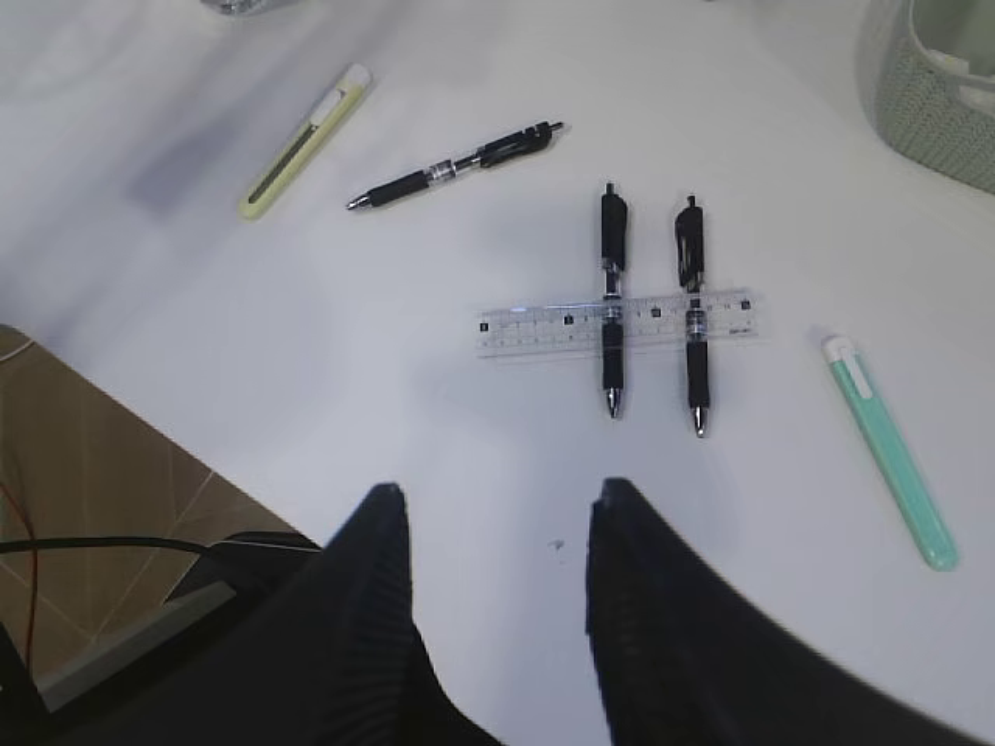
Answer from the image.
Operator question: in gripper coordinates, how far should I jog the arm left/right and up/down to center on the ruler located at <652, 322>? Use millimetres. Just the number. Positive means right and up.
+98, -98
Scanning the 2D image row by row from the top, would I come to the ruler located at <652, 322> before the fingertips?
yes
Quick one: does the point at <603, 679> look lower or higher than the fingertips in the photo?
lower
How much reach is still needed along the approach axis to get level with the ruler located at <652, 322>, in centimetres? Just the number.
30.4
